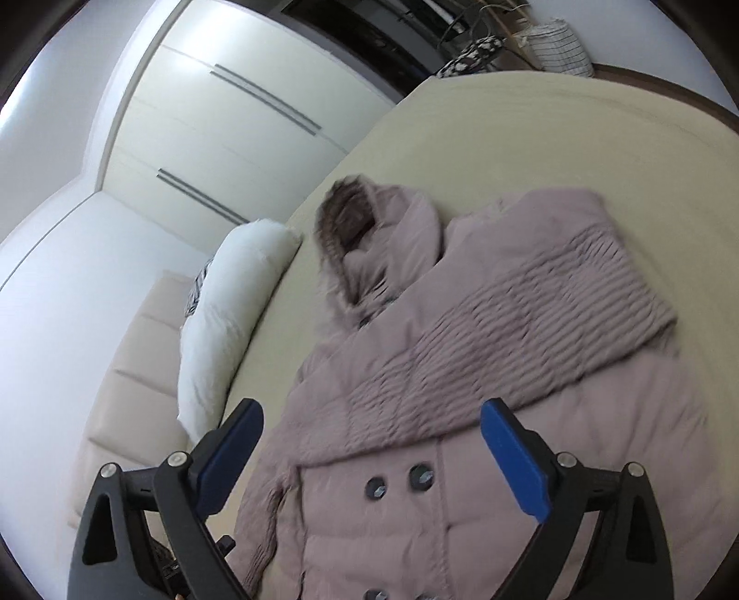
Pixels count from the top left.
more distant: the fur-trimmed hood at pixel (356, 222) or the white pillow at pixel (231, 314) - The white pillow
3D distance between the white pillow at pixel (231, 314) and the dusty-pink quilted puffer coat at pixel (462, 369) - 828 mm
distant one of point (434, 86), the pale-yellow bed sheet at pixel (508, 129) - Point (434, 86)
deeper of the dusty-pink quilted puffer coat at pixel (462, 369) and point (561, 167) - Point (561, 167)
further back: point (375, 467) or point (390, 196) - Point (390, 196)
